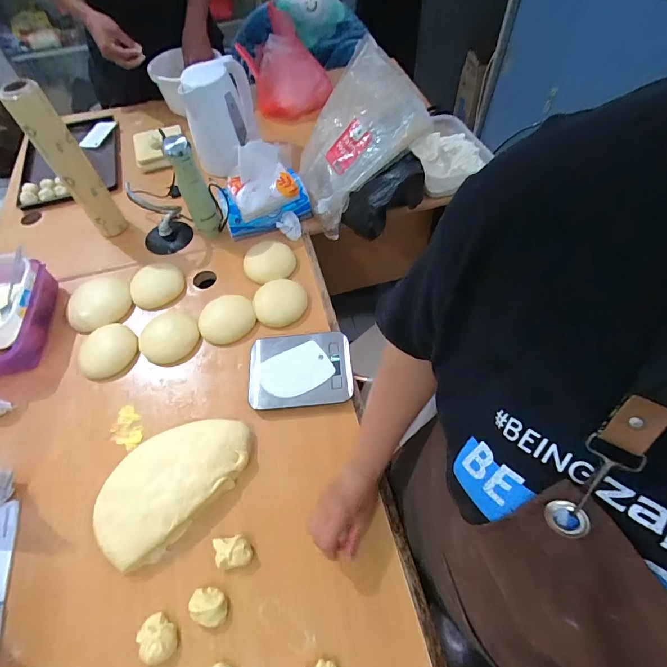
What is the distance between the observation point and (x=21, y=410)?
64.3 cm

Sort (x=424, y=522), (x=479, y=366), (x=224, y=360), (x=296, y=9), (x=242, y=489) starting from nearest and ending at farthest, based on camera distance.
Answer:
(x=479, y=366) → (x=424, y=522) → (x=242, y=489) → (x=224, y=360) → (x=296, y=9)

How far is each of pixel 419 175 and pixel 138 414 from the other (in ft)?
2.209

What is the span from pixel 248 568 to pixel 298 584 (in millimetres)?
70

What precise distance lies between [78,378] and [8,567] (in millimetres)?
284

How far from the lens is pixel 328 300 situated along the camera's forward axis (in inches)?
29.12

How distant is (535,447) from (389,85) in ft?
2.475

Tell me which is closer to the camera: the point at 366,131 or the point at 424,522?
the point at 424,522

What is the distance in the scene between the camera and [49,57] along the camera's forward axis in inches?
69.65

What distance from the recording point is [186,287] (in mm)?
766

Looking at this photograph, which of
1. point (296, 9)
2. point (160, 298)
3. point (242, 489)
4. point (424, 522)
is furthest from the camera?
point (296, 9)

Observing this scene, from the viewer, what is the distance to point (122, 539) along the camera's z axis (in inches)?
19.87

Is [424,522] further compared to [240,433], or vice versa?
[240,433]

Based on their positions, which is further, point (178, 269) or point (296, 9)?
point (296, 9)

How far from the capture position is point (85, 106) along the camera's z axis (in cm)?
204.4

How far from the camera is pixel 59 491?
0.570 m

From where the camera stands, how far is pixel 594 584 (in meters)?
0.193

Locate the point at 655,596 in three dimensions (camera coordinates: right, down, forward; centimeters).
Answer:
(15.0, 12.3, 17.6)

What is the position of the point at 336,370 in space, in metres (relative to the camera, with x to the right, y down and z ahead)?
(0.005, 0.063, 0.633)

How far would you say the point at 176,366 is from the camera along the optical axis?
669 millimetres

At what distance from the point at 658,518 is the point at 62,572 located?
0.673m

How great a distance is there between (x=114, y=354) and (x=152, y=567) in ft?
1.159

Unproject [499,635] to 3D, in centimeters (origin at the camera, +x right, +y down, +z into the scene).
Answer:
(14.2, 26.0, 32.5)
